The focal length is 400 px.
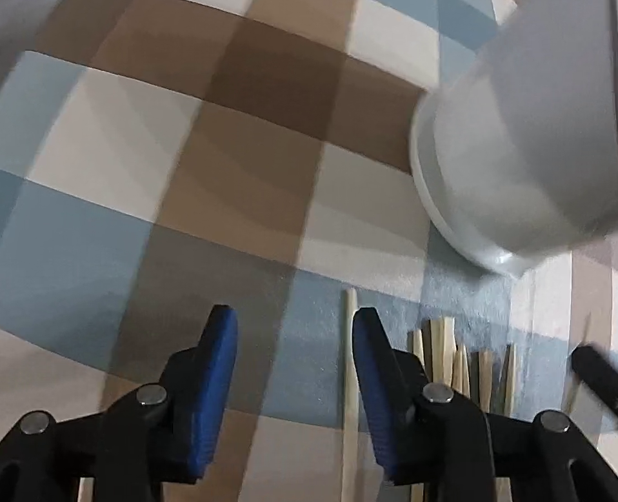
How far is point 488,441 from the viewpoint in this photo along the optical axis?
0.209 feet

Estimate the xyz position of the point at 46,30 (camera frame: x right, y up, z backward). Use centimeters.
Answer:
(-13.8, 11.4, -15.1)

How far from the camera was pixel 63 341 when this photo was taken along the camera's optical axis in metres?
0.13

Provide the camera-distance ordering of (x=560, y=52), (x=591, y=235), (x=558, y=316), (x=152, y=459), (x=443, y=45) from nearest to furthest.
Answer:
(x=152, y=459) < (x=560, y=52) < (x=591, y=235) < (x=558, y=316) < (x=443, y=45)

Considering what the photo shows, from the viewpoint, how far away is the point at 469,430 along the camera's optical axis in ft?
0.22

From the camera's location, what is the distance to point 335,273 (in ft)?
0.56

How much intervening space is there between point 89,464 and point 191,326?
0.279 ft

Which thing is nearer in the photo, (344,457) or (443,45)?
(344,457)

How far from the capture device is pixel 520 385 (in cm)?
19.3

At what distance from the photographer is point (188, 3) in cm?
18.1

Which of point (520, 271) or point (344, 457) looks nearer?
point (344, 457)

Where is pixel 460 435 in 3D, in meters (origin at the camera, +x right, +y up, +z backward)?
(0.029, -0.035, -0.066)

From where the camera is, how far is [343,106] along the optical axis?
0.20 m

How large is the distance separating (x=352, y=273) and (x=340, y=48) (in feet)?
0.42

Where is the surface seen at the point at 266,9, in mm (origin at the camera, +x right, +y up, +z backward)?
(-23, 137, -195)

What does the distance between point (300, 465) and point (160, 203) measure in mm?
123

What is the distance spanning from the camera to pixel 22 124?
5.50 inches

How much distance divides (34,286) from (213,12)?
0.17m

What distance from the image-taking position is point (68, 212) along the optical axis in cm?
14.1

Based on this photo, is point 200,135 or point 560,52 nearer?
point 560,52

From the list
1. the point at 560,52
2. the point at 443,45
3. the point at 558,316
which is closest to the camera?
the point at 560,52

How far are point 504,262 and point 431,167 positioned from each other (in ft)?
0.20

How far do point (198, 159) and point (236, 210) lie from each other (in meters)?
0.03
